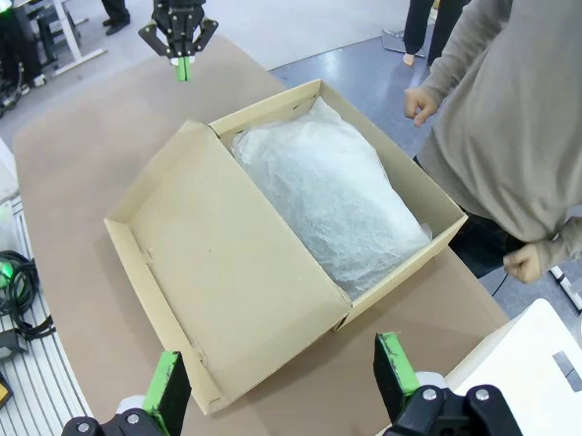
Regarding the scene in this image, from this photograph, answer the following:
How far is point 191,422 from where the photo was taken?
406 millimetres

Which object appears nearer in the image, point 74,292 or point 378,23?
point 74,292

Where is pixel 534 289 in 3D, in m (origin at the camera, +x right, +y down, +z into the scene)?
(0.883, 0.247, 1.073)

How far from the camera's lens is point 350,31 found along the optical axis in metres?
2.010

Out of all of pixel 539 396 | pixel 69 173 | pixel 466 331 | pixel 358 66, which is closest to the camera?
pixel 539 396

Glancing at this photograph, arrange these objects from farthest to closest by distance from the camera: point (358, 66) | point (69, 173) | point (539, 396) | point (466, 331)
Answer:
point (358, 66) > point (69, 173) > point (466, 331) > point (539, 396)

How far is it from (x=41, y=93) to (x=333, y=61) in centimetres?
196.4

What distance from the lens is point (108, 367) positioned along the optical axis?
450mm

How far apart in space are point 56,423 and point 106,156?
55.8 cm

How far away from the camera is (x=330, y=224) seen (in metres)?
0.453

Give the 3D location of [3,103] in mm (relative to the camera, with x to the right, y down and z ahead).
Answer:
(-1941, -812, 1790)

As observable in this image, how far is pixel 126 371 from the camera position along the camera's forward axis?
0.446 metres

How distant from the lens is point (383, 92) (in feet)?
5.835

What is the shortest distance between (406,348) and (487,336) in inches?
4.89

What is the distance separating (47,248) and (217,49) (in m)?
0.597

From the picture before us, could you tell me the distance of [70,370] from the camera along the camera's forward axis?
0.566m

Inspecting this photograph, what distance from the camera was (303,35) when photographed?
2010mm

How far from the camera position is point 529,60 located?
0.360 metres

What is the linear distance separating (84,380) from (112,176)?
38.2cm

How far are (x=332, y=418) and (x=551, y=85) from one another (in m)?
0.503

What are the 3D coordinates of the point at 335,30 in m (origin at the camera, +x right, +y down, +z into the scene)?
(0.284, -1.176, 2.028)

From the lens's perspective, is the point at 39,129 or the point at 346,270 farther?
the point at 39,129

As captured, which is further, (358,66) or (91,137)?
(358,66)
